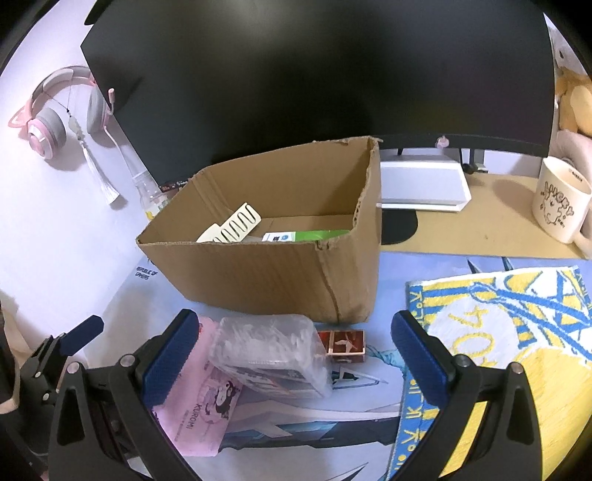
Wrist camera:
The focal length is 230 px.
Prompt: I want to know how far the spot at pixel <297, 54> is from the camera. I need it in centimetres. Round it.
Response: about 16 cm

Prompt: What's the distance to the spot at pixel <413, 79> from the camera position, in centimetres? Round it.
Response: about 15 cm

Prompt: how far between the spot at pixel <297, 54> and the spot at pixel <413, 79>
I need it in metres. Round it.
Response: about 0.11 m

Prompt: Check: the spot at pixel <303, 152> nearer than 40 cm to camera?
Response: yep

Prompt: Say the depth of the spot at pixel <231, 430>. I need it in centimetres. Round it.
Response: about 14 cm

